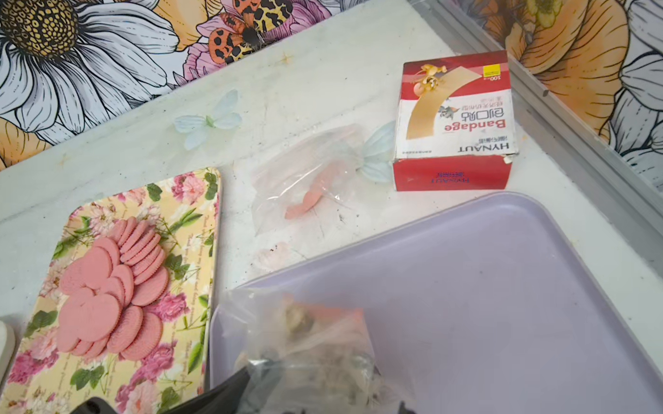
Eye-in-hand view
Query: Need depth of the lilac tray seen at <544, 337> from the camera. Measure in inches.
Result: 8.7 inches
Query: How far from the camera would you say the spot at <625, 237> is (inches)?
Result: 10.0 inches
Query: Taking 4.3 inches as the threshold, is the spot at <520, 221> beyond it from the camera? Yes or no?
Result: yes
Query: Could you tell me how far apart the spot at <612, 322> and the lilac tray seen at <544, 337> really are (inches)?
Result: 1.9 inches
